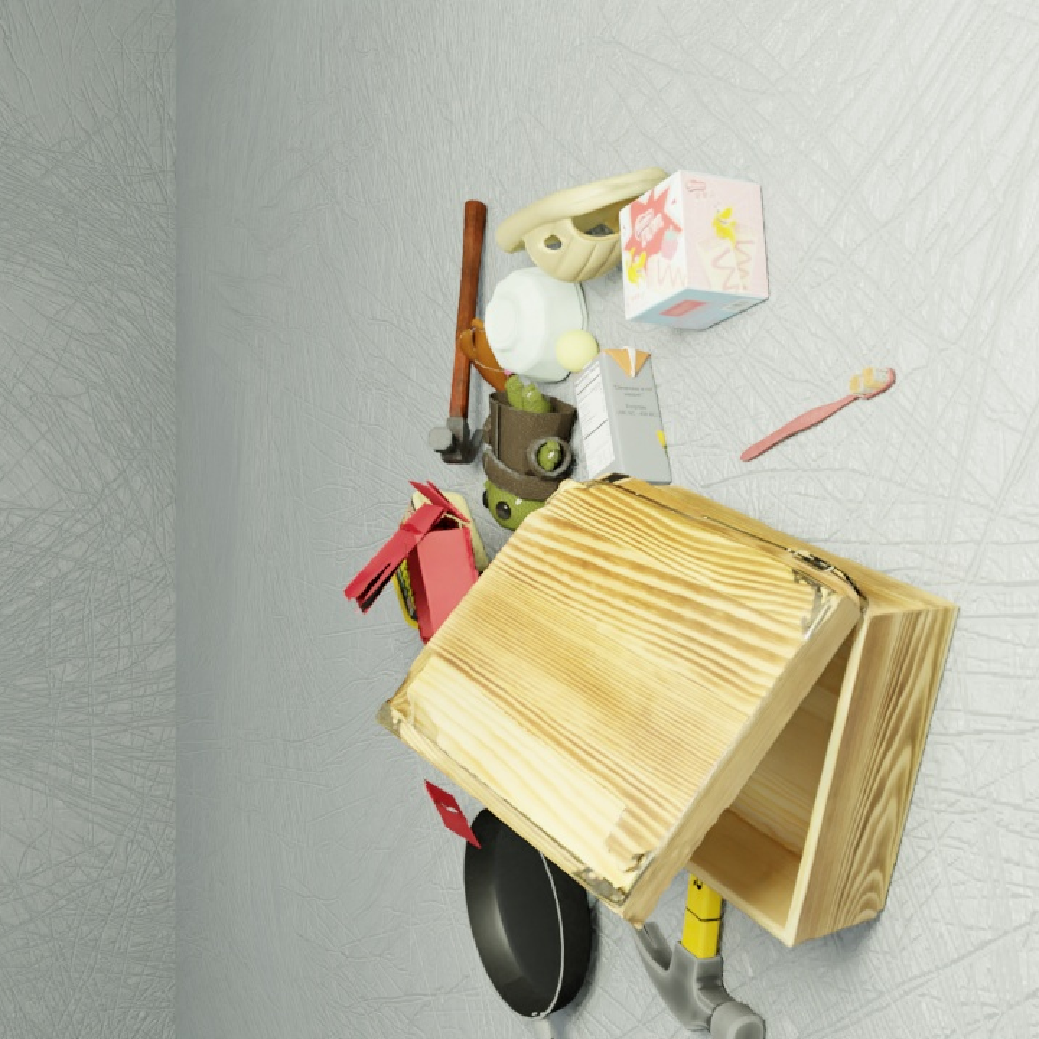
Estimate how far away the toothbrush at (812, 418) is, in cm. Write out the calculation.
Edge pixels: (740, 454), (895, 372)
Real size parallel to the image plane ≈ 12.8 cm
Apparent size = √((895 - 740)² + (454 - 372)²) = 175 px
Focal length ≈ 1320 px
Depth = focal length · real size / apparent size = 1320 · 12.8 / 175 = 96.5 cm
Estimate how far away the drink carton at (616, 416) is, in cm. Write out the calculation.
Edge pixels: (622, 348), (622, 476)
Real size parallel to the image plane ≈ 11.3 cm
Apparent size = 476 - 348 = 128 px
Depth = focal length · real size / apparent size = 1320 · 11.3 / 128 = 116.5 cm
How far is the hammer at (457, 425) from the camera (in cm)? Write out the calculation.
Edge pixels: (465, 202), (452, 464)
Real size parallel to the image plane ≈ 28.8 cm
Apparent size = √((465 - 452)² + (464 - 202)²) = 262 px
Depth = focal length · real size / apparent size = 1320 · 28.8 / 262 = 145.1 cm
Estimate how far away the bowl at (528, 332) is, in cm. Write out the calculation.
Edge pixels: (550, 276), (511, 373)
Real size parallel to the image plane ≈ 10.2 cm
Apparent size = √((550 - 511)² + (373 - 276)²) = 105 px
Depth = focal length · real size / apparent size = 1320 · 10.2 / 105 = 128.2 cm
